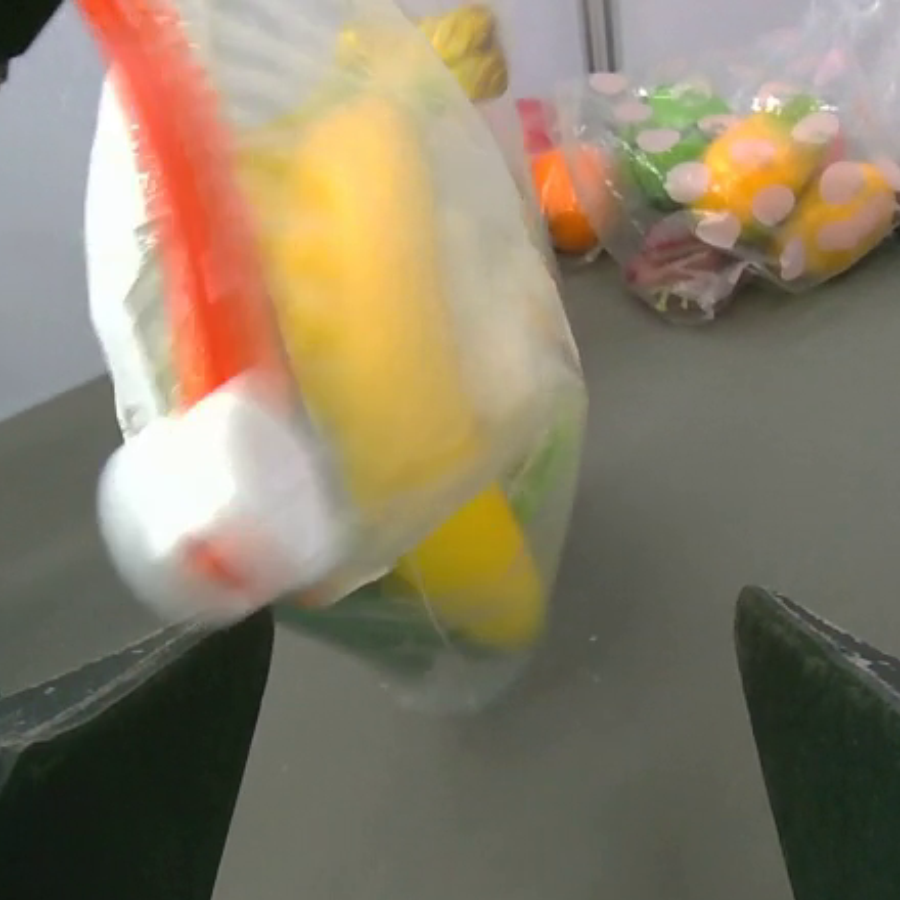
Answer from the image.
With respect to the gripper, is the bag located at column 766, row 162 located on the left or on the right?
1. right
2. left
1. right
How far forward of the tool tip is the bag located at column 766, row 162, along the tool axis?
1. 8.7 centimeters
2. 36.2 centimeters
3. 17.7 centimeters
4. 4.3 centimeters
2. 36.2 centimeters
